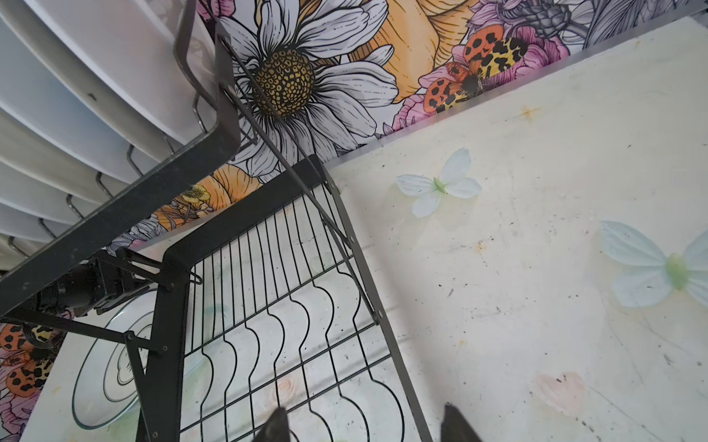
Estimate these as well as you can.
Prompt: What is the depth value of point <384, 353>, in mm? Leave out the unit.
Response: 295

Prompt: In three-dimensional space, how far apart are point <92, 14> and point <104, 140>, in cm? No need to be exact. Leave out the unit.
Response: 5

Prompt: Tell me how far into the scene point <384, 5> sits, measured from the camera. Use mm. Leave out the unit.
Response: 395

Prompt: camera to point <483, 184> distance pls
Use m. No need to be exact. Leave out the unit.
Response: 0.37

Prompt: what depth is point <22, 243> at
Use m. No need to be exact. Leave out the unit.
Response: 0.19

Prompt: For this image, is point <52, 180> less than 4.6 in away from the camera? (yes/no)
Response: no

